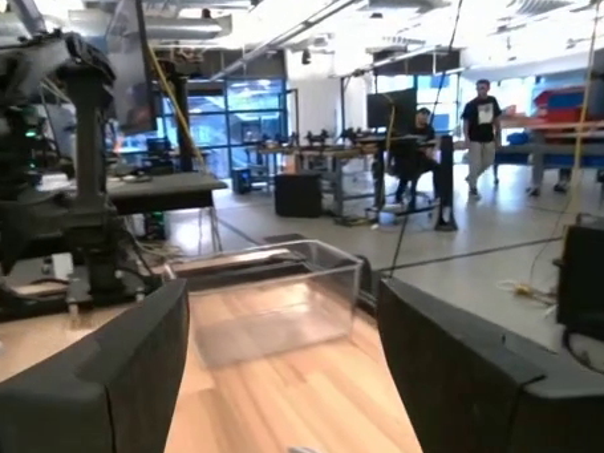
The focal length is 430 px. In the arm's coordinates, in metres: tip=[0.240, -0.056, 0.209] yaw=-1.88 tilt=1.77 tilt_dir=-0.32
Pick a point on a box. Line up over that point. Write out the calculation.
Box: pixel (243, 322)
Spot straight below the gripper: below the image
Error right in the image ≈ -0.024 m
Error up in the image ≈ 0.400 m
Image right, in the arm's axes = (cos(yaw), sin(yaw)) = (cos(-1.88), sin(-1.88)) = (-0.304, -0.953)
Image up, in the arm's axes = (-sin(yaw), cos(yaw)) = (0.953, -0.304)
Move = error right · image right + error up · image up = -0.024 · (-0.304, -0.953) + 0.400 · (0.953, -0.304) = (0.388, -0.099) m
New position = tip + move = (0.240, -0.056) + (0.388, -0.099) = (0.628, -0.155) m
Distance to move = √(0.388² + (-0.099)²) = 0.400 m
Lined up already (within 0.02 m)? 0.400 ≥ 0.02, so no
